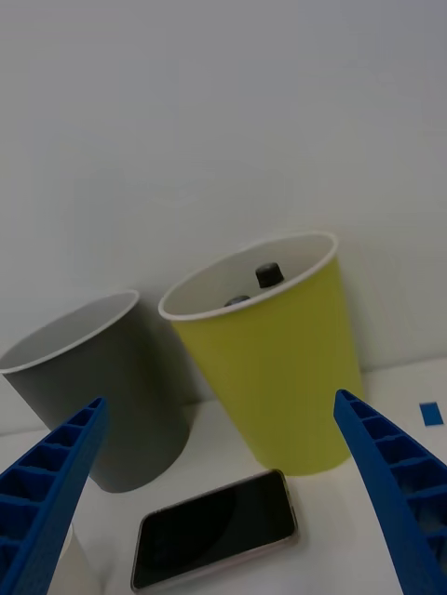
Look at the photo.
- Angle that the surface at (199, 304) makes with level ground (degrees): 76
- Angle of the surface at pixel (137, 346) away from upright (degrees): 9
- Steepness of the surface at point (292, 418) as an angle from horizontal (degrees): 86
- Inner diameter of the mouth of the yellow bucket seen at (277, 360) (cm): 19.0
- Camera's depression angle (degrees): 18
